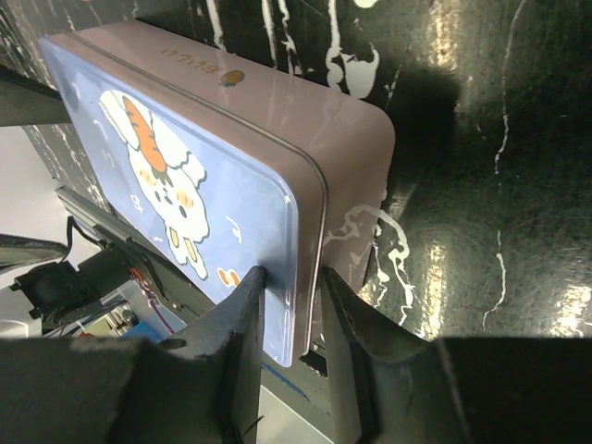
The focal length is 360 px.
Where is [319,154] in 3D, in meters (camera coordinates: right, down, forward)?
(0.006, -0.022, 0.111)

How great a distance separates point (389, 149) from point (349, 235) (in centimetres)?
3.6

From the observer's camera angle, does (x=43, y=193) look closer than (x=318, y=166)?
No

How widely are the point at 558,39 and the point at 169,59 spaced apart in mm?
147

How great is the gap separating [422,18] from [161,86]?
3.90 inches

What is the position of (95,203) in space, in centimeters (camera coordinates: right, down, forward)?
(-30.9, -3.5, 54.4)

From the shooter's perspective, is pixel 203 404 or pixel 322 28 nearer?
pixel 203 404

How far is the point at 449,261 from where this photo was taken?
0.151m

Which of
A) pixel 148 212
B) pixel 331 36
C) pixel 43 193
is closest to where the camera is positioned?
pixel 331 36

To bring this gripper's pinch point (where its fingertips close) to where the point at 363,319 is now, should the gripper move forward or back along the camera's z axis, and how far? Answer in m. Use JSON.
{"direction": "back", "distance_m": 0.063}

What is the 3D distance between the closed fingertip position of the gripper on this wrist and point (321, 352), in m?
0.172

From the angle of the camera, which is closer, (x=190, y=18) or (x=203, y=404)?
(x=203, y=404)

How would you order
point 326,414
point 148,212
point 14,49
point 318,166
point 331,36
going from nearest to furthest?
point 318,166 < point 331,36 < point 148,212 < point 326,414 < point 14,49

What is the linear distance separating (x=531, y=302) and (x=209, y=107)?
0.140 m

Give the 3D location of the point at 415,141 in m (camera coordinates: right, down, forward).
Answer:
(0.042, -0.031, 0.132)

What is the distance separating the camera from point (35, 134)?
584 mm

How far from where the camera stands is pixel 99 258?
0.543 metres

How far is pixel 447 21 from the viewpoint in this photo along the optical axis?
0.104 m

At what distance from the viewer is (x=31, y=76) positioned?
42.0 centimetres

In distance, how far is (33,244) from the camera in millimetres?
186

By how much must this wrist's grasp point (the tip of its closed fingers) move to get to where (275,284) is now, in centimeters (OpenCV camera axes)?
(-0.7, 0.2, -1.4)

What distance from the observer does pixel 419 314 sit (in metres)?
0.182

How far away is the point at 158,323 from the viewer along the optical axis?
74.7 centimetres

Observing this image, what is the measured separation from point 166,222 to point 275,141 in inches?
4.28

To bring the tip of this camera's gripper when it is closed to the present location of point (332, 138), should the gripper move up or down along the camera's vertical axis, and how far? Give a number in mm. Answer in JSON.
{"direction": "up", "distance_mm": 48}

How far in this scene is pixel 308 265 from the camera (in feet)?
0.415

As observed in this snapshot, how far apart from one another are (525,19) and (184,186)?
0.130 metres
